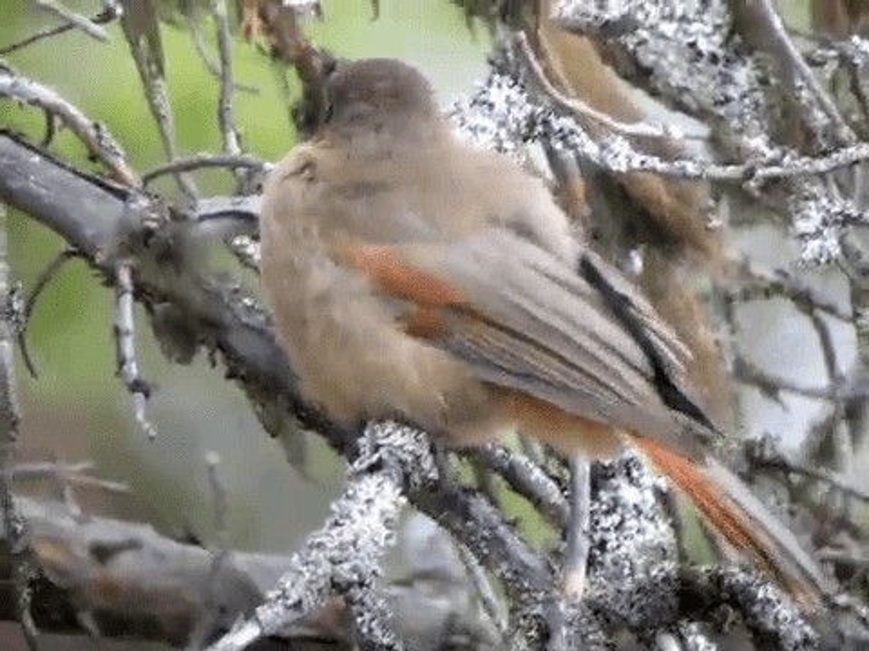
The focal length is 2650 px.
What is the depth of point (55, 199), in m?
0.92
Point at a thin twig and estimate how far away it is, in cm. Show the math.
Position in the image: (156, 94)
Edges: (129, 13), (189, 198)
Size in the image = √((189 − 129)² + (198 − 13)²) = 194 px
Physical size ≈ 7.0 cm
Distance from the camera = focal length × physical size / size in the image = 2650 × 7.0 / 194 = 95.6 cm
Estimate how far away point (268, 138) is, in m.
0.97
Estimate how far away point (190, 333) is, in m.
0.93
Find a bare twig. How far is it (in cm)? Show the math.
Position in the image: (587, 109)
Edges: (515, 37), (703, 138)
Size in the image = √((703 − 515)² + (138 − 37)²) = 213 px
Physical size ≈ 7.5 cm
Distance from the camera = focal length × physical size / size in the image = 2650 × 7.5 / 213 = 93.3 cm
